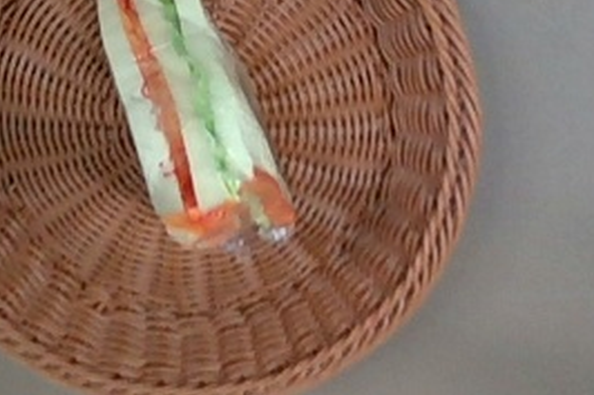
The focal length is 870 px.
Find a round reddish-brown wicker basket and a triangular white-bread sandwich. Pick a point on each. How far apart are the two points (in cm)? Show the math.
Round reddish-brown wicker basket: pixel (3, 141), depth ≈ 46.3 cm
Triangular white-bread sandwich: pixel (206, 159), depth ≈ 35.2 cm
Offset across the image ≈ 11.9 cm
Depth offset = 46.3 − 35.2 = 11.1 cm
Total distance = √(offset across the image² + depth offset²) = √(11.9² + 11.1²) = 16.3 cm
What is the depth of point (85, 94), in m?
0.455
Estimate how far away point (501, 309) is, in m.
0.498
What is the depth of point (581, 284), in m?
0.494
